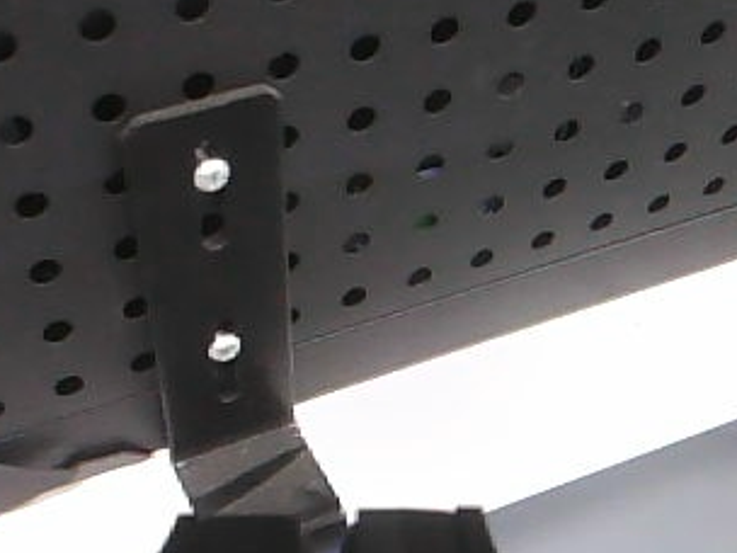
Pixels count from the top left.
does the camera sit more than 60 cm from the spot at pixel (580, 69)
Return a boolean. false
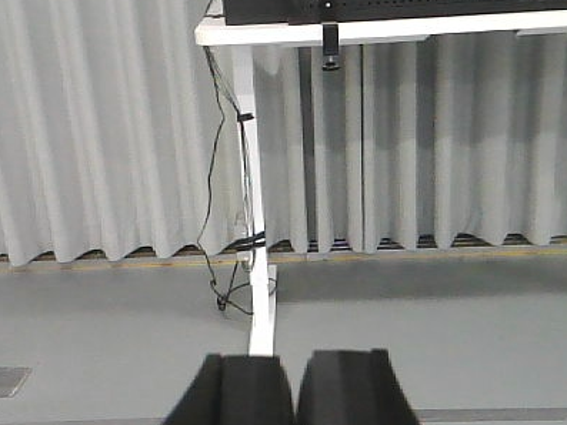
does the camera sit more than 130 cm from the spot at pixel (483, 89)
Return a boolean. true
